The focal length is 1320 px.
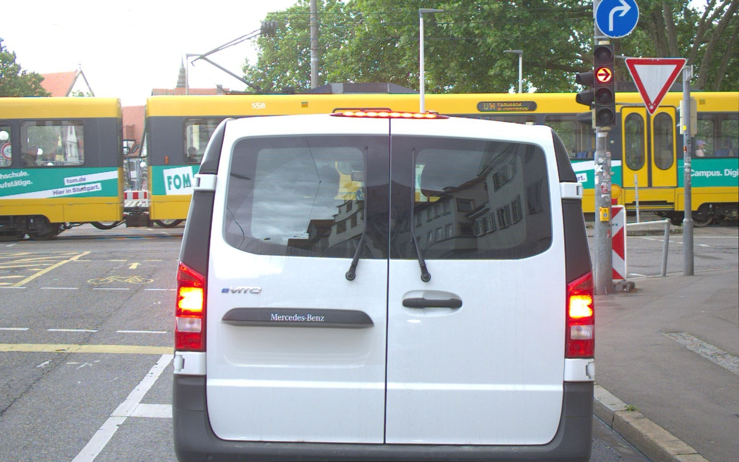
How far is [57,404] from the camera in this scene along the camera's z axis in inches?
367

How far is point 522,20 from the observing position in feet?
137

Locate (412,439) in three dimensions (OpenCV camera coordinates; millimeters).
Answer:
(186, 871, 5442)

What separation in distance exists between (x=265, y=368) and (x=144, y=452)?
2.69 m

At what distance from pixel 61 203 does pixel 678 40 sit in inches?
1011

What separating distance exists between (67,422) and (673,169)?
26395 mm

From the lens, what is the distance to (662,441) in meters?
7.81

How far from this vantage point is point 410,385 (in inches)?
216

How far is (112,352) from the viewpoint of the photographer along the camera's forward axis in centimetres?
1183

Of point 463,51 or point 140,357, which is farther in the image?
point 463,51

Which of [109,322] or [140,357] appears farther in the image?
[109,322]

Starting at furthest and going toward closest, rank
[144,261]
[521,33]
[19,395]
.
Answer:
[521,33] > [144,261] > [19,395]

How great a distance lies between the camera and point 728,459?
24.0 ft

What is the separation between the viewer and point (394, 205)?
5.45 meters

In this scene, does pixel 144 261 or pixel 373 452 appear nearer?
pixel 373 452

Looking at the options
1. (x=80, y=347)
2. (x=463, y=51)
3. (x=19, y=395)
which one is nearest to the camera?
(x=19, y=395)

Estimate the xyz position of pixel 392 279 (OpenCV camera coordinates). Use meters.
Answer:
(0.10, 0.22, 5.42)

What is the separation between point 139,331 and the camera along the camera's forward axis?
44.3ft

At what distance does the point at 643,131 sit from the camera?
3302 cm

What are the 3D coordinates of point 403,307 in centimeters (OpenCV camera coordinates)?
(15, 33, 543)

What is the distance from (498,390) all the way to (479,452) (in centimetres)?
27

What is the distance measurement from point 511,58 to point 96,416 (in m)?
34.5

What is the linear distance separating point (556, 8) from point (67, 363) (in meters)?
33.0
